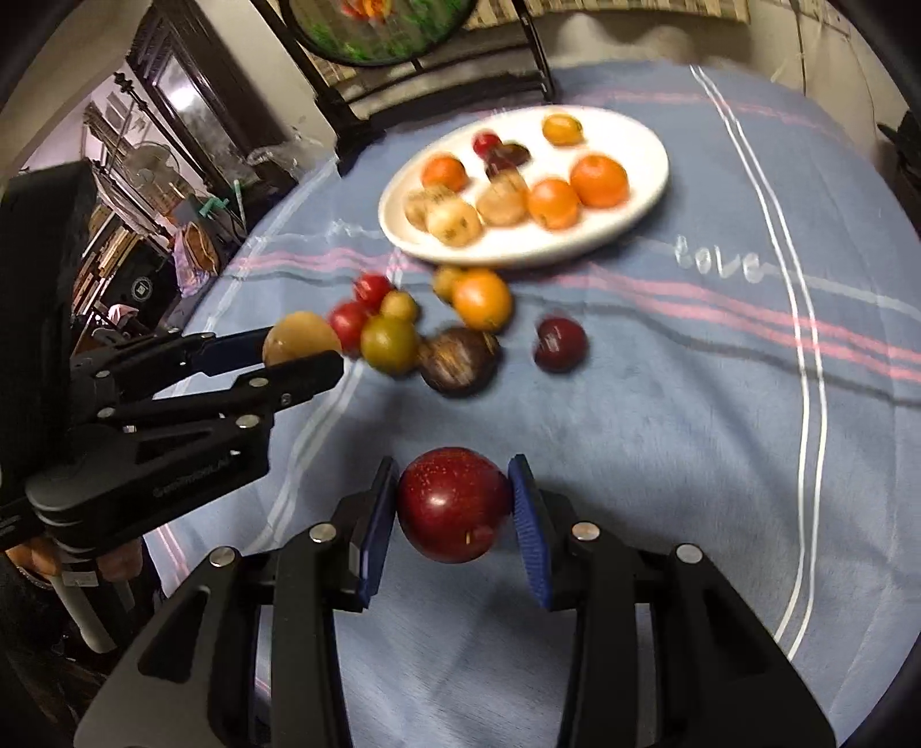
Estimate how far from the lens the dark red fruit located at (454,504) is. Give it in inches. 3.9 inches
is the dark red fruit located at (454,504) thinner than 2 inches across yes
